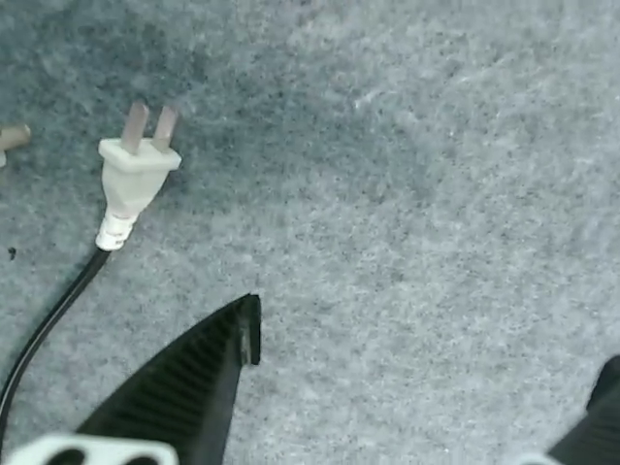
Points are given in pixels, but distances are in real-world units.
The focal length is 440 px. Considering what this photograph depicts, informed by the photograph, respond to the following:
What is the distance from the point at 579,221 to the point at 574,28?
67 millimetres

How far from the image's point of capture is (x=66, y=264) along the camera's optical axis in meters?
0.164

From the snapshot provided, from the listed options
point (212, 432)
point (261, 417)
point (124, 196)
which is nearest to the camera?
point (212, 432)

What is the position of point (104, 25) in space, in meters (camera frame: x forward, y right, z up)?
(0.148, -0.069, 0.070)

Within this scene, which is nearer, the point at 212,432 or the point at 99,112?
the point at 212,432

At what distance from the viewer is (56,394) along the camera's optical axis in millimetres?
177

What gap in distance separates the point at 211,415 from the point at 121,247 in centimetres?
9.4

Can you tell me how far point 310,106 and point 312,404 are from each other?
11.6 cm

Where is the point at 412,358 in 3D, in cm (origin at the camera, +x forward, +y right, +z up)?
(17.6, 4.1, -5.0)

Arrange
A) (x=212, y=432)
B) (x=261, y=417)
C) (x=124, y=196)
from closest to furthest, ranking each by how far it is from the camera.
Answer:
(x=212, y=432)
(x=124, y=196)
(x=261, y=417)

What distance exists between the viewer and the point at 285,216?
16.1 cm

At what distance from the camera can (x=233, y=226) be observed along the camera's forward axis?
0.162m

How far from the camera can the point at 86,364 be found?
0.174 metres

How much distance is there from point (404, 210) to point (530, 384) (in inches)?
3.53

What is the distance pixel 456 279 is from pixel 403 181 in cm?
4.3

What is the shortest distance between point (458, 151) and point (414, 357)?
0.081 meters

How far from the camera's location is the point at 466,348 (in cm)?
17.6

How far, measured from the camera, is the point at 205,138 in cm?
15.4

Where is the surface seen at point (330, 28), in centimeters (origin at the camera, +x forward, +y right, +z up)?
(14.7, 0.7, 6.8)

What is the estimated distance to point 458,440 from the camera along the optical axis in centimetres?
18.5

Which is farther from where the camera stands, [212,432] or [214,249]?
[214,249]

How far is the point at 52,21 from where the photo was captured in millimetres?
147
